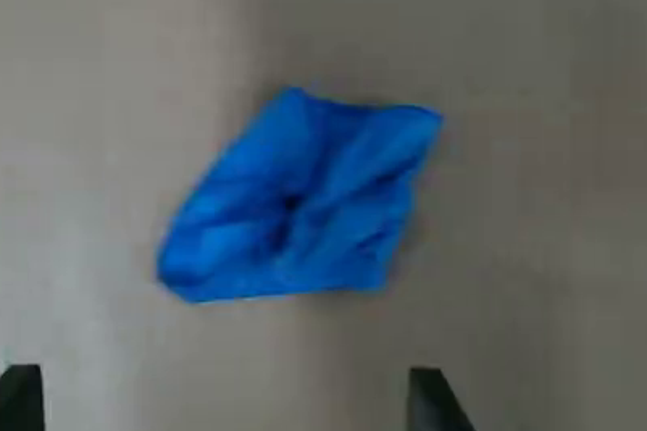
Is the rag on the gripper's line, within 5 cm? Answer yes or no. yes
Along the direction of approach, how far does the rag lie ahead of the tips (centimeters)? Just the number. 28.4
